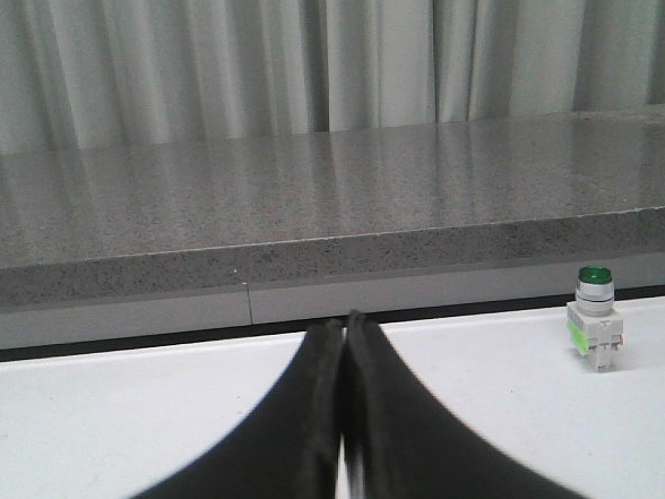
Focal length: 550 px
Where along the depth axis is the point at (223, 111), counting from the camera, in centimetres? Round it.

110cm.

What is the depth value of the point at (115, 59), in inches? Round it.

42in.

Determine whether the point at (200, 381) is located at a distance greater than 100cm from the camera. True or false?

False.

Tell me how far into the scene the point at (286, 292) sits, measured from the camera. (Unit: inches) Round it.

21in.

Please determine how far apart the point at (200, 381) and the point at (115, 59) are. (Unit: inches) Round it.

32in.

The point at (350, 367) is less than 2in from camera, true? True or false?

False.

